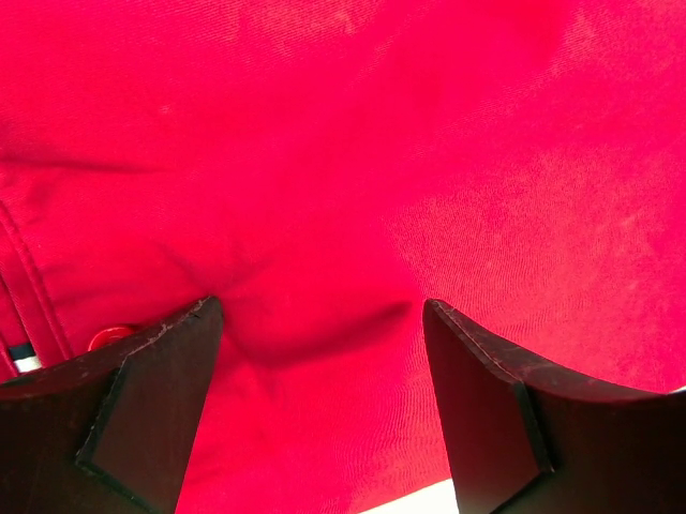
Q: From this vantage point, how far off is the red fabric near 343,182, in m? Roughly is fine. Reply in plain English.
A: Close to 0.15 m.
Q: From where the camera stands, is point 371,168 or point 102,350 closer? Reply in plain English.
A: Point 102,350 is closest.
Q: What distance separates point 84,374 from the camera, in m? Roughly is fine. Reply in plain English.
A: It's roughly 0.08 m from the lens.
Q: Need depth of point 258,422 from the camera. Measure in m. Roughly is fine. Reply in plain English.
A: Point 258,422 sits about 0.17 m away.
